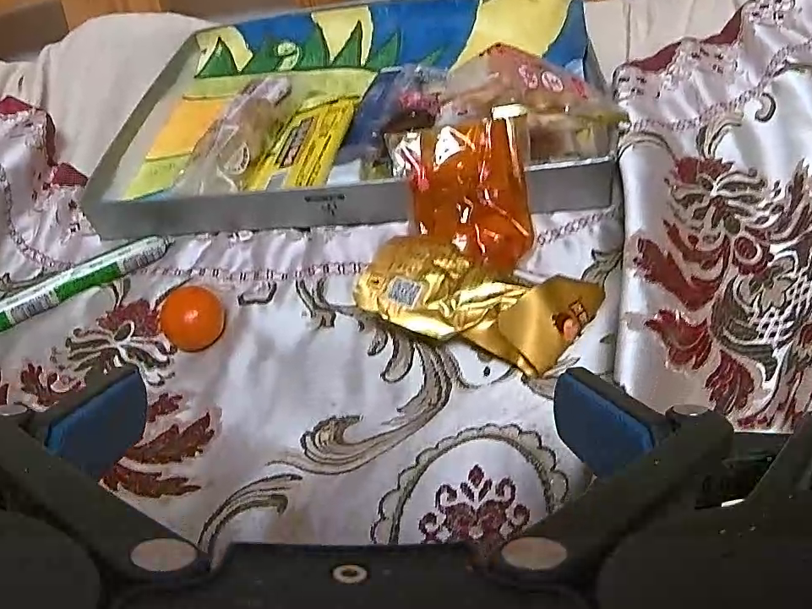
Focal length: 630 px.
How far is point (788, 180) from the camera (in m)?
0.270
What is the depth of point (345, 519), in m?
0.191
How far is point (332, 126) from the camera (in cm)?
42.1
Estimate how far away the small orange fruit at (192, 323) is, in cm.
33.4
